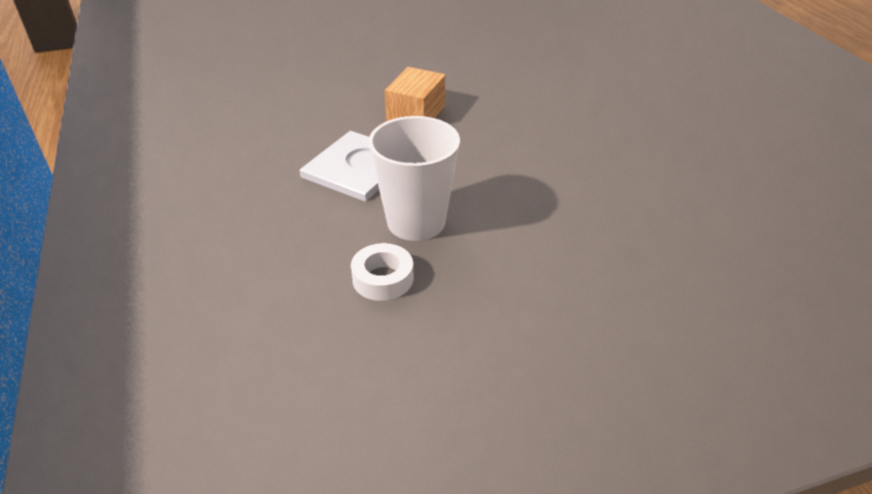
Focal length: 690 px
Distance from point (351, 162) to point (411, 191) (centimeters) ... 17
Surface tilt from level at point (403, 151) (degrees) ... 82
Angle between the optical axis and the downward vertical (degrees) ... 49
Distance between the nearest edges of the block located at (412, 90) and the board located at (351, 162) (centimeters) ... 5
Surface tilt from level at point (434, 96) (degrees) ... 89
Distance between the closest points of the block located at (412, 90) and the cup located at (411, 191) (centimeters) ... 14
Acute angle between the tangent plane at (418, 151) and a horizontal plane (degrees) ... 82
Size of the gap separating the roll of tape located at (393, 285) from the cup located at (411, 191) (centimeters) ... 3
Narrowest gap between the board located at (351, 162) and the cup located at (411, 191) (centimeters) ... 3
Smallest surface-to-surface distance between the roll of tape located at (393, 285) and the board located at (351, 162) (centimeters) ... 9
